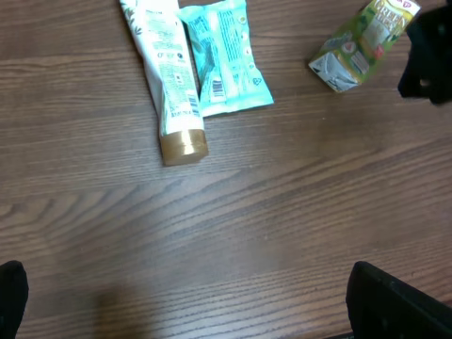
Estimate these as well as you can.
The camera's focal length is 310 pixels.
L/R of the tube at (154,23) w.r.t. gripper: Left
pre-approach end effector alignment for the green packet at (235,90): 6.0 centimeters right; 0.1 centimeters up
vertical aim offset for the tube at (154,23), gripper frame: 7.0 centimeters up
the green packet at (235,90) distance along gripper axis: 27.5 centimeters
